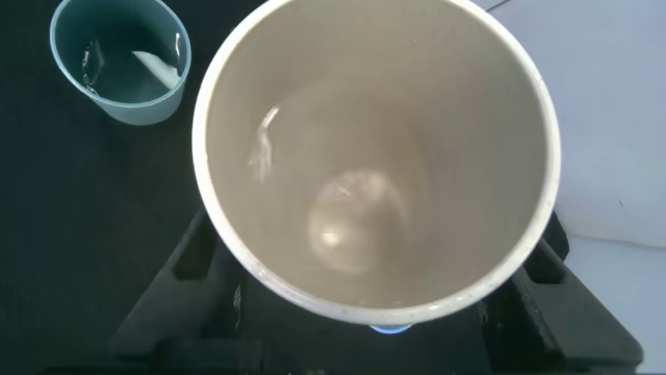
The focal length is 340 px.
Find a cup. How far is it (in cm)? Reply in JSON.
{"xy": [375, 125], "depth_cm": 12.9}
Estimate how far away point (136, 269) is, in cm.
28.9
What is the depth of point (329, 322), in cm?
37.5
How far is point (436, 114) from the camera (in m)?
0.11
